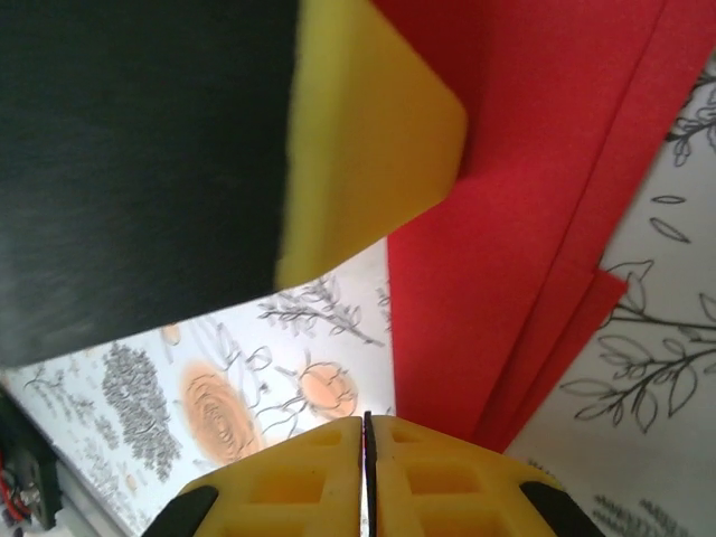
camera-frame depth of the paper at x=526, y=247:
0.075 metres
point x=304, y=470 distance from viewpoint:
0.070 metres
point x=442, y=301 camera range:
0.086 metres
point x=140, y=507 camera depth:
0.212 metres
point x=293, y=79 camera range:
0.045 metres
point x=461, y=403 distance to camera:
0.089 metres
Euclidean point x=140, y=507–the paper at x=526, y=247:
0.228 metres
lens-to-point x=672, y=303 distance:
0.065 metres
